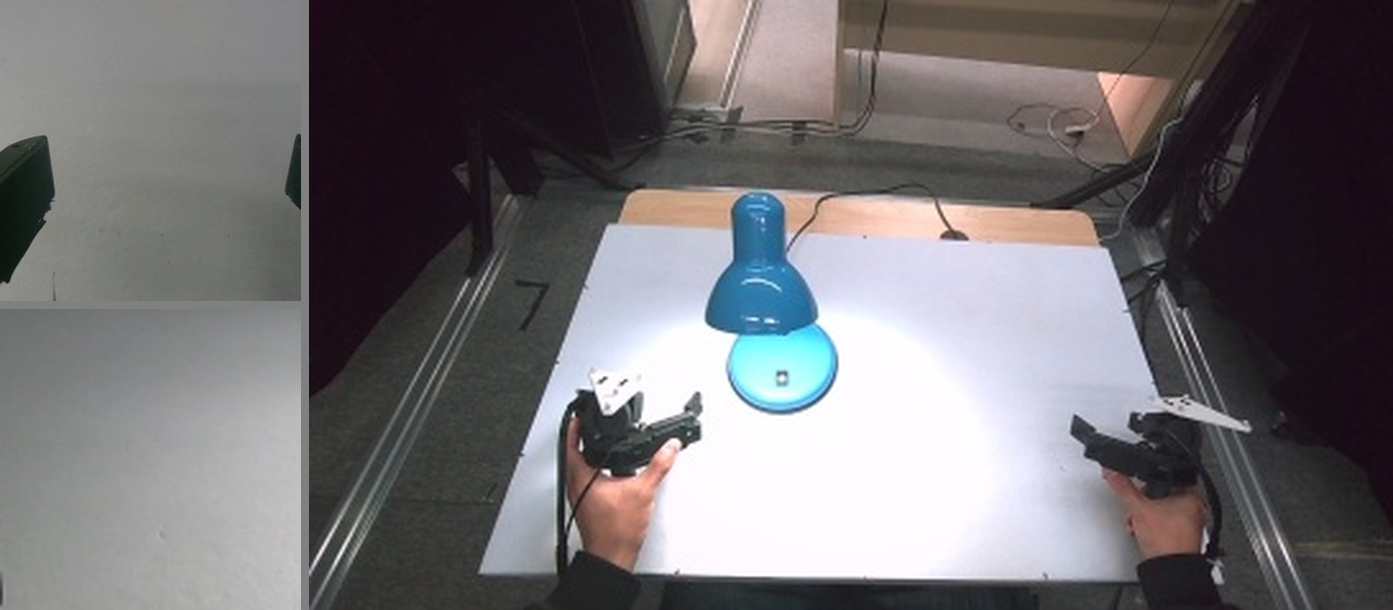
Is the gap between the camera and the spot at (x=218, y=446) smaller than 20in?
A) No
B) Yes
B) Yes
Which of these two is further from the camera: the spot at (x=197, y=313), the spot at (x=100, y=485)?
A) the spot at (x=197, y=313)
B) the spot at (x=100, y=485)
A) the spot at (x=197, y=313)
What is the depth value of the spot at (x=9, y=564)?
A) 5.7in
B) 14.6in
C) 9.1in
A) 5.7in
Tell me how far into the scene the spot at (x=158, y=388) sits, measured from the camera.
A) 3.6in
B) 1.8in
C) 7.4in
C) 7.4in
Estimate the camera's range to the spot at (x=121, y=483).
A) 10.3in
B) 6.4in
B) 6.4in
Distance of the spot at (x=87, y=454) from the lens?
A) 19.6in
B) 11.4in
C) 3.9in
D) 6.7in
D) 6.7in
